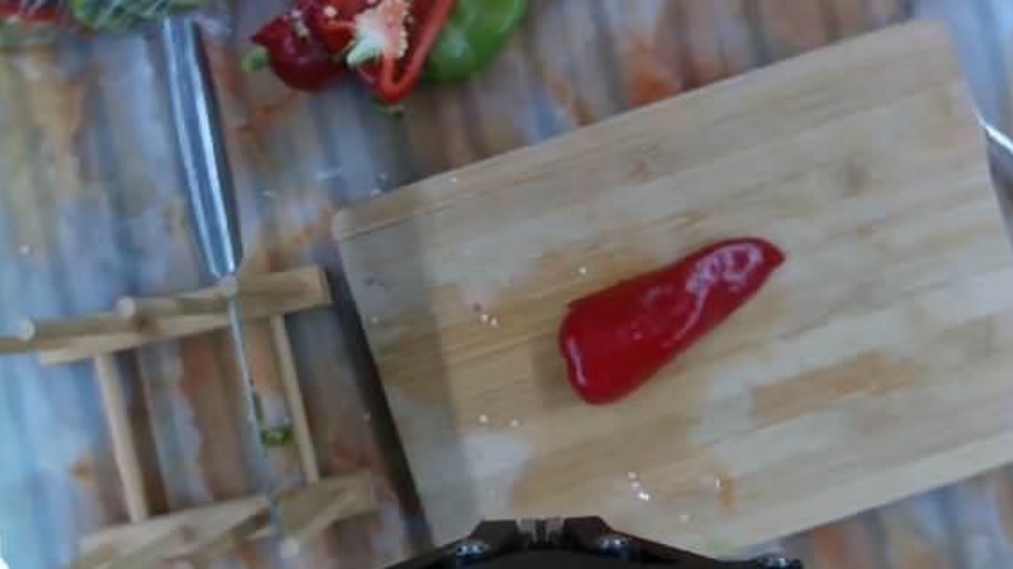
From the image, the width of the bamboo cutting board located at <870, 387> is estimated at 23.4 centimeters.
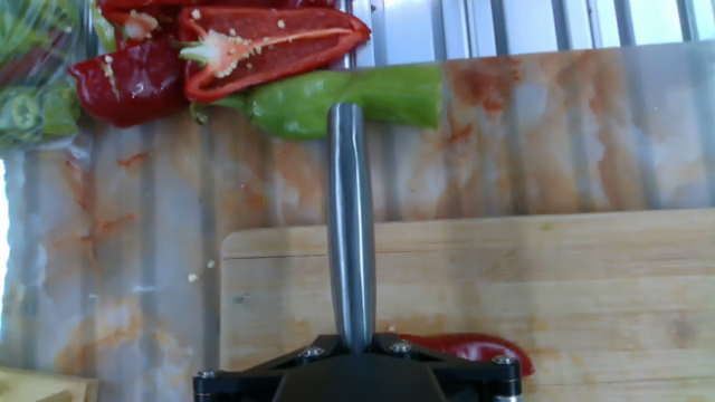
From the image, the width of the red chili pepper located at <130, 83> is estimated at 6.1 centimeters.
